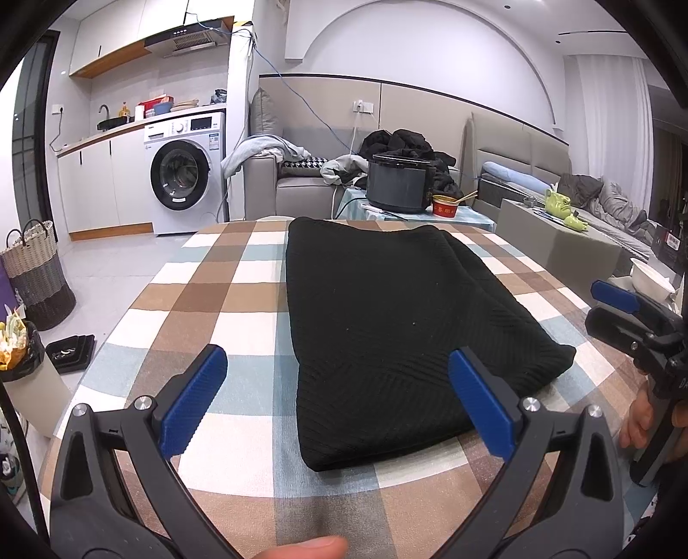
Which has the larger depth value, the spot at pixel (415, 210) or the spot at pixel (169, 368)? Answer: spot at pixel (415, 210)
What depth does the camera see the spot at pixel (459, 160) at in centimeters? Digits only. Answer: 261.6
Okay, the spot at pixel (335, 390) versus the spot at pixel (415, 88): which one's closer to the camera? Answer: spot at pixel (335, 390)
